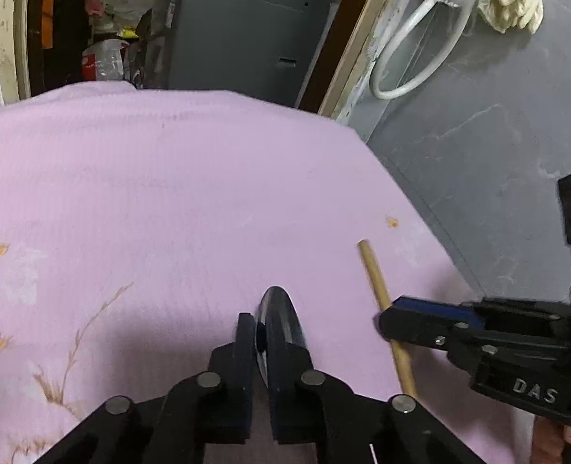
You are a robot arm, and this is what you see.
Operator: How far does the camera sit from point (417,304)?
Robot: around 6 inches
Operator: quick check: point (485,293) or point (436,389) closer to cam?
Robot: point (436,389)
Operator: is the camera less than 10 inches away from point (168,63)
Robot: no
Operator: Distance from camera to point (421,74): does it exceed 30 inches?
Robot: no
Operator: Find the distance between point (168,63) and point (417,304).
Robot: around 35 inches
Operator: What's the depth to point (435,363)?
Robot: around 6 inches
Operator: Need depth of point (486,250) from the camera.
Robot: around 20 inches
